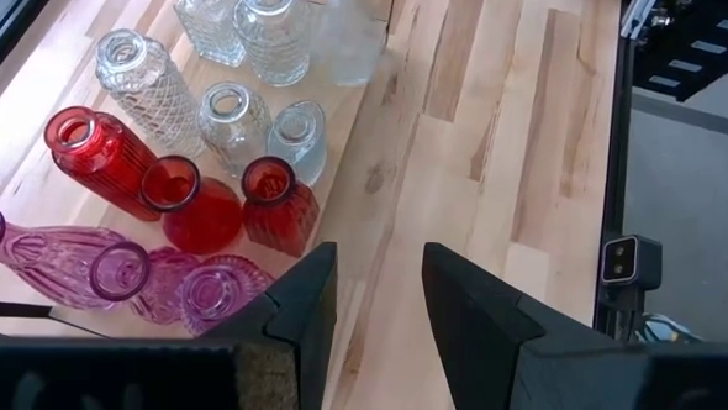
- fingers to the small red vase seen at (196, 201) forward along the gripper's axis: 0.185 m
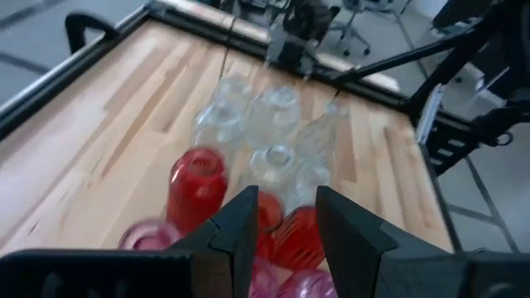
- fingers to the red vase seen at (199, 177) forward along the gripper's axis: 0.096 m
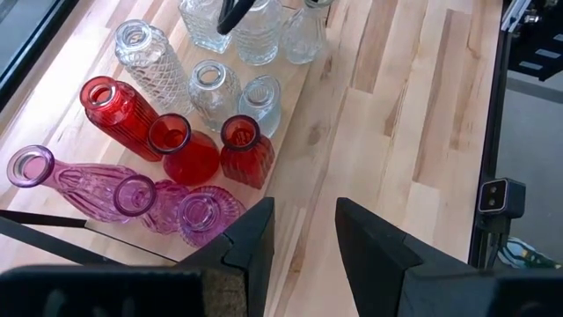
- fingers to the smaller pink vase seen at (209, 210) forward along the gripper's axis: 0.114 m
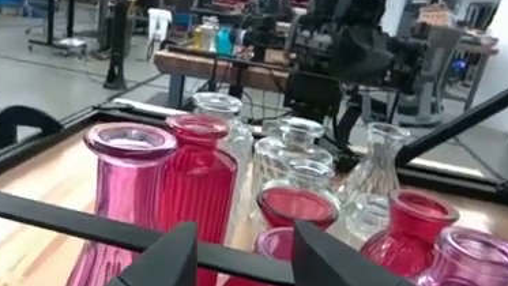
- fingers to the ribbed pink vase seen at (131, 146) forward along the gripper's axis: 0.057 m
